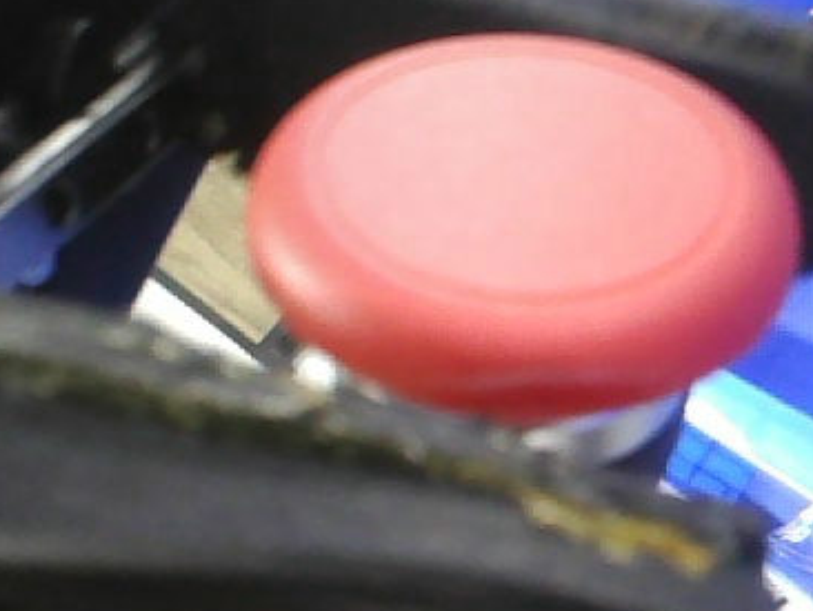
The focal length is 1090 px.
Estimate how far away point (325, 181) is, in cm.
7.4
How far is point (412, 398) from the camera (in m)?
0.07
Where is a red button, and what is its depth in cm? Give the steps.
Pixel: (527, 229)
Endpoints: (249, 229), (798, 229)
Apparent size = 798 − 249 = 549 px
True size ≈ 3.8 cm
Depth = focal length × true size / apparent size = 1090 × 3.8 / 549 = 7.5 cm
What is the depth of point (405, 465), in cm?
6.6
